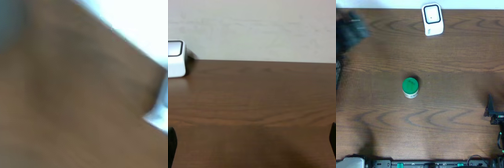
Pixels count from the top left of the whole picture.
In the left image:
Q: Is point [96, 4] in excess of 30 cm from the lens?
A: Yes
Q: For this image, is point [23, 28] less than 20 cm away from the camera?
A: No
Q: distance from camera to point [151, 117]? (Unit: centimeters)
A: Around 60.4 cm
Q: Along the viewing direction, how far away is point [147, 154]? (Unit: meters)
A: Around 0.583 m
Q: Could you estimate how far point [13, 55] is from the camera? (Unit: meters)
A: Around 0.517 m
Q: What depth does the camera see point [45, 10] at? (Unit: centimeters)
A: Around 57.6 cm
